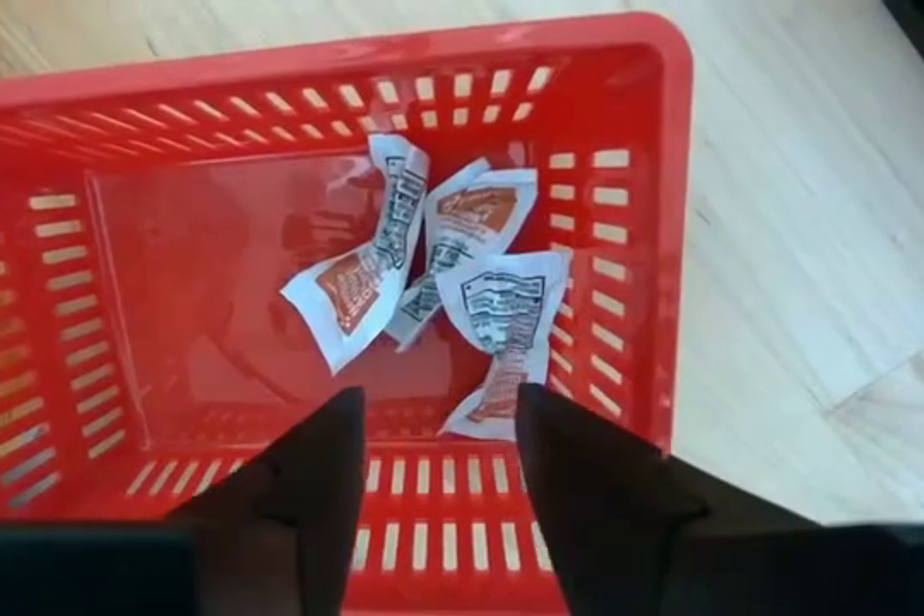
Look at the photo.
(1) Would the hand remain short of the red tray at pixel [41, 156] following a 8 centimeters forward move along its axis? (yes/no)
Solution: no
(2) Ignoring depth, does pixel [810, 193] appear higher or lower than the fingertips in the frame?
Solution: higher
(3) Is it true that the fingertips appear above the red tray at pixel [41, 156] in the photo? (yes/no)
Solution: no
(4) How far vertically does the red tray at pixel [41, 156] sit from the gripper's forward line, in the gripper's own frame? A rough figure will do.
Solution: up by 4 centimeters
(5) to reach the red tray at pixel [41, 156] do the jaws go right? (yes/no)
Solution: no
